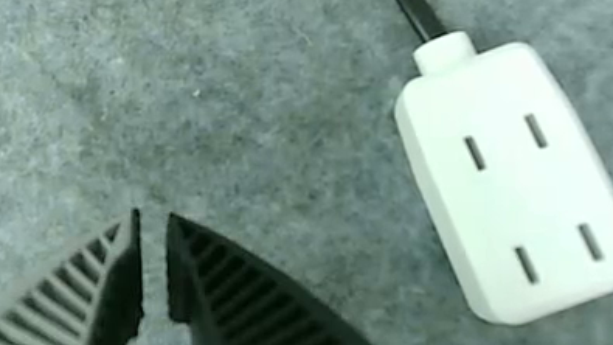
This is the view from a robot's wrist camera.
Q1. Would a gripper starting at the left edge of the image have less or more risk of hitting the socket block located at (520,182) than one at the right edge?
A: less
B: more
A1. A

Q2. Suppose a half-photo thumbnail must exclude the socket block located at (520,182). Which half, left or right, should it show?
A: left
B: right
A2. A

